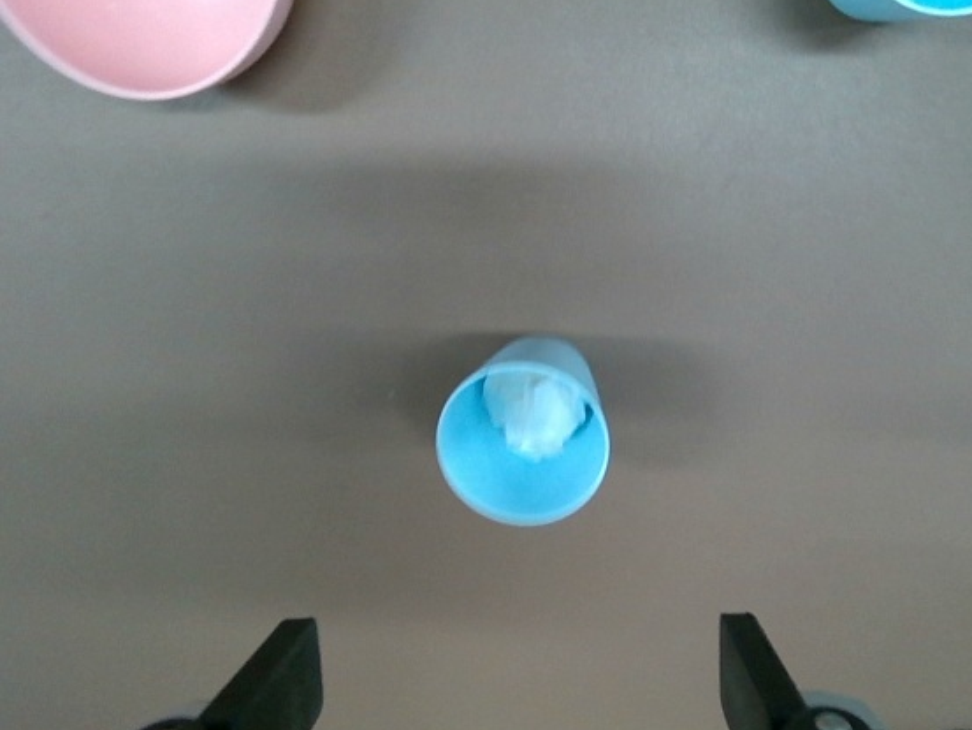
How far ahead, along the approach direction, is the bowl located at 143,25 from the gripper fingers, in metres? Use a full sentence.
To be level with the bowl located at 143,25, the gripper must still advance 0.174 m.
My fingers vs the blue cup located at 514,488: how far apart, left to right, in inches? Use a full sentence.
I need to move sideways to line up with the blue cup located at 514,488, and the move is 0.5 in to the left.
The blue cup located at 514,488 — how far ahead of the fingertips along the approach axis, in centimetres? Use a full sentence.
The fingertips would come level with the blue cup located at 514,488 after a forward move of 17.2 cm.
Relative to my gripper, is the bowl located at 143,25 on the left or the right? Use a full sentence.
Relative to my fingers, the bowl located at 143,25 is on my left.
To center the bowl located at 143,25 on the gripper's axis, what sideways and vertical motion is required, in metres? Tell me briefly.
Go 0.183 m to the left and 0.203 m up.
